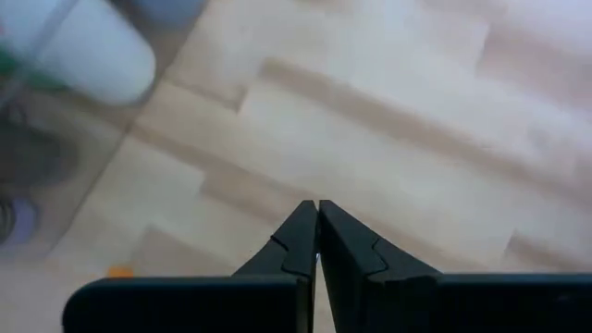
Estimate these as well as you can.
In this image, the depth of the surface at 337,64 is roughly 20 centimeters.
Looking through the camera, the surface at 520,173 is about 18 centimeters away.
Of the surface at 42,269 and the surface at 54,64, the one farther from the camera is the surface at 42,269.
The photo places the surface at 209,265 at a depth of 18 centimeters.
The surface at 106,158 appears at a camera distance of 19 centimeters.
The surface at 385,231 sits 18 centimeters from the camera.
